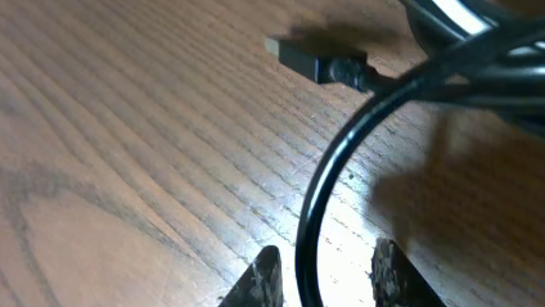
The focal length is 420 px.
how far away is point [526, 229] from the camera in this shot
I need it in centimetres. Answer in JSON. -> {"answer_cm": 10.0}
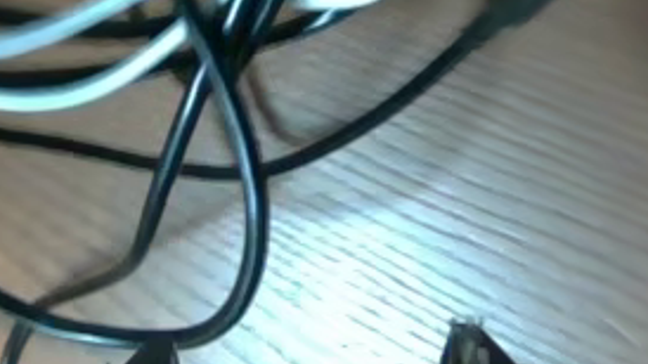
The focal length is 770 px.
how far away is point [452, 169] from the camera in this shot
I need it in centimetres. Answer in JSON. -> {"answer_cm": 19.8}
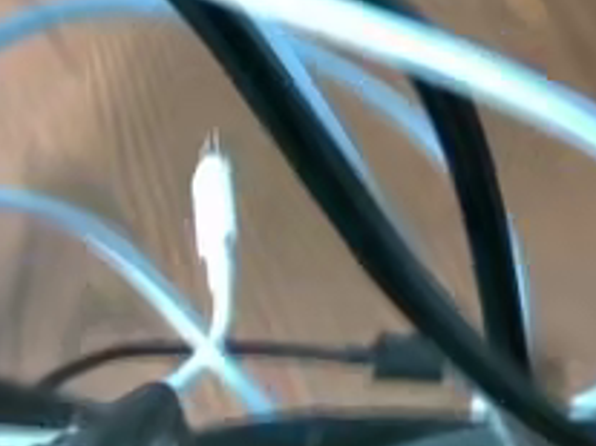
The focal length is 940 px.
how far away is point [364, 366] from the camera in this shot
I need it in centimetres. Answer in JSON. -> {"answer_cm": 34.1}
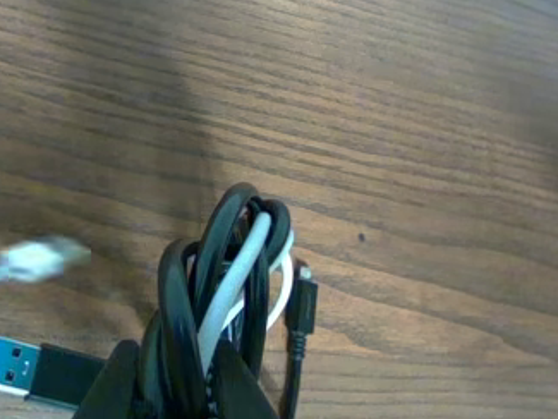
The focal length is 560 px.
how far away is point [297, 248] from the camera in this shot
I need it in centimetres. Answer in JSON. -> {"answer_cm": 24.4}
